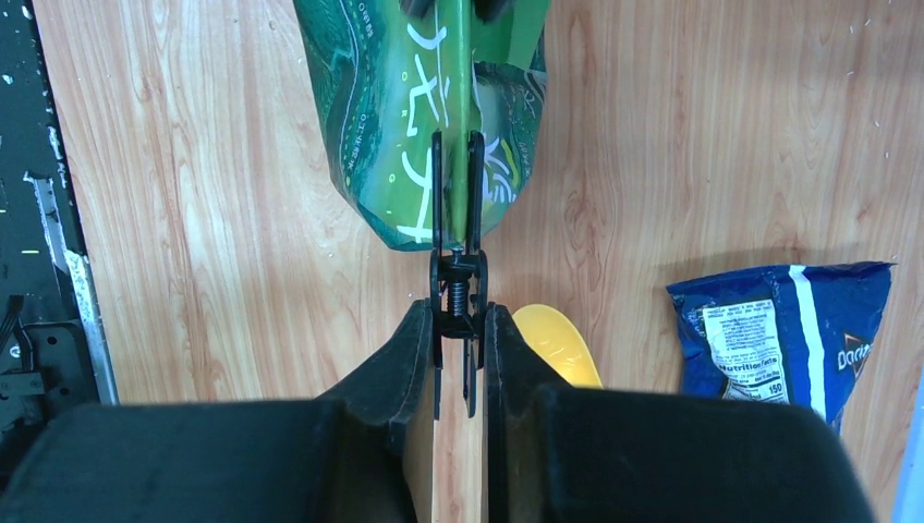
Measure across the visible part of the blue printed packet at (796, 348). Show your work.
Real span ≈ 14.2 cm
Edges: (684, 353), (872, 345)
Span in pixels = √((872 - 684)² + (353 - 345)²) = 188 px
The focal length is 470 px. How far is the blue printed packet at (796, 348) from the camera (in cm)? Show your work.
Depth = focal length · real span / span in pixels = 470 · 14.2 / 188 = 35.5 cm
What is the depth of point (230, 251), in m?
0.343
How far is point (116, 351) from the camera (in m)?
0.351
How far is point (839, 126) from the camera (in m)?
0.375
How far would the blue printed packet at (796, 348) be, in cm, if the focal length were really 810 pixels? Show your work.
Depth = focal length · real span / span in pixels = 810 · 14.2 / 188 = 61.2 cm
